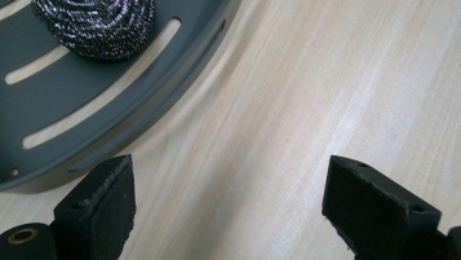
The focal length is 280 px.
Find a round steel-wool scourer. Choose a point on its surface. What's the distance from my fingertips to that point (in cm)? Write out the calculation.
Where the fingertips would meet: pixel (229, 174), depth ≈ 11.4 cm
Round steel-wool scourer: pixel (101, 27), depth ≈ 13.5 cm
Ahead = object depth - fingertip depth = 13.5 - 11.4 = 2.1 cm
Right of the fingertips ≈ -6.0 cm
Down from the fingertips ≈ -6.9 cm
Total distance = √(ahead² + right² + down²) = √(2.1² + (-6.0)² + (-6.9)²) = 9.4 cm
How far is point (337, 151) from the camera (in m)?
0.166
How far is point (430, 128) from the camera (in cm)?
17.0
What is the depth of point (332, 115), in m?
0.169
